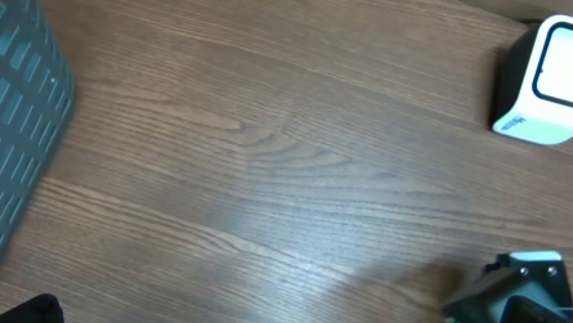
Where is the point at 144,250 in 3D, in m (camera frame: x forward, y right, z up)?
(0.426, -0.146, -0.092)

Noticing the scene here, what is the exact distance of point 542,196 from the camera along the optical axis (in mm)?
506

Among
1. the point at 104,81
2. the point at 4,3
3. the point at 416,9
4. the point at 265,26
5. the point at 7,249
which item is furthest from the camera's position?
the point at 416,9

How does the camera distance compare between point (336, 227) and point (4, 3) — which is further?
point (336, 227)

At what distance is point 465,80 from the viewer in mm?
528

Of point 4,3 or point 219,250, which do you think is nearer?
point 4,3

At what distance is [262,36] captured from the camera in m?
0.502

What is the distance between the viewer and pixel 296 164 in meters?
0.470

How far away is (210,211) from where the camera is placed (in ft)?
1.459

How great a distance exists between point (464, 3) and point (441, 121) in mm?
172

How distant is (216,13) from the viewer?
1.644 feet

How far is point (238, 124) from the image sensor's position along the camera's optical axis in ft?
1.549

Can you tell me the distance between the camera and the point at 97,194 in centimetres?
43.2

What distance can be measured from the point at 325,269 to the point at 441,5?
0.369 metres

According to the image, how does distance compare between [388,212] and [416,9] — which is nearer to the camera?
[388,212]

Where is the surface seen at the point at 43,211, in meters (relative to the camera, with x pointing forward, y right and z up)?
(0.420, -0.251, -0.052)

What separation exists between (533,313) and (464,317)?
0.214m

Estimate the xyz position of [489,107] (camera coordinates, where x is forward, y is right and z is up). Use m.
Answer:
(0.524, 0.251, 0.067)

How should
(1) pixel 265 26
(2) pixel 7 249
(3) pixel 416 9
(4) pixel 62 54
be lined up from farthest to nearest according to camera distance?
(3) pixel 416 9
(1) pixel 265 26
(2) pixel 7 249
(4) pixel 62 54

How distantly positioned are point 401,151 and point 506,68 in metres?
0.173

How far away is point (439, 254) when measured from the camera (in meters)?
0.470

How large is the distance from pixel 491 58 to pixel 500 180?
0.523ft

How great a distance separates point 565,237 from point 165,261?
46.1 cm
